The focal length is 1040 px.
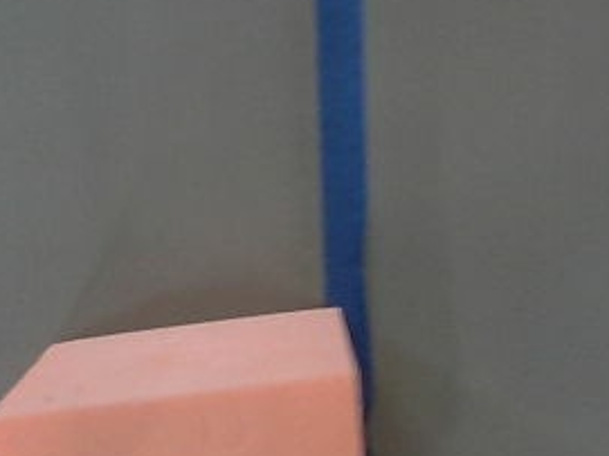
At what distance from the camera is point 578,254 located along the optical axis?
0.726 ft

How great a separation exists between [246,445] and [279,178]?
0.070 metres

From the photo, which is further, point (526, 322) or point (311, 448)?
point (526, 322)

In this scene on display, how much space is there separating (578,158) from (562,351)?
4.1 cm

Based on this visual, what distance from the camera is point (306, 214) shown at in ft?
0.715

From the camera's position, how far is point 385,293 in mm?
221

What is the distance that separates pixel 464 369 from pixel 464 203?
3.5 centimetres

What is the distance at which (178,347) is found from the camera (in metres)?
0.199

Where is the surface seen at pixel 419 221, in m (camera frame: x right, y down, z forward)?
(0.024, -0.001, 0.219)

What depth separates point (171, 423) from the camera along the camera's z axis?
16.3 cm

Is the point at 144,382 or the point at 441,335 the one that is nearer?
the point at 144,382

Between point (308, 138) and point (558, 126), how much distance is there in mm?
51

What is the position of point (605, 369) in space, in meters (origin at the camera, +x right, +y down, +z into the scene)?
(0.063, 0.030, 0.225)

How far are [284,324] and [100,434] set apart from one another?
0.056 metres

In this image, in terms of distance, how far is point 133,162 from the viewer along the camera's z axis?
0.706 ft

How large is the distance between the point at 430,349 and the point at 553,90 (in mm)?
59

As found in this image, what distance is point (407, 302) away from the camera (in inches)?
8.70

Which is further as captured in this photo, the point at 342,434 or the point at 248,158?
the point at 248,158

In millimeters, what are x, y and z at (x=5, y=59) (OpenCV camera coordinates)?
(-62, -35, 212)

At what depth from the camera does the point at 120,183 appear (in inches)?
8.49

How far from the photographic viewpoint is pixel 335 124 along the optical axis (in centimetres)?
21.6
